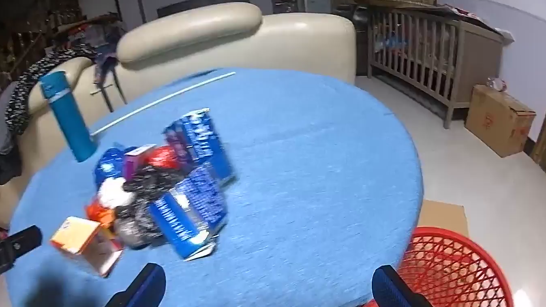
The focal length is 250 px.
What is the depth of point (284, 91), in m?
0.591
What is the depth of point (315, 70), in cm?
82.5
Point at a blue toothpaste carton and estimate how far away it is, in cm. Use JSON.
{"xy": [189, 214], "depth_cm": 24.4}
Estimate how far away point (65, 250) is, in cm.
21.4
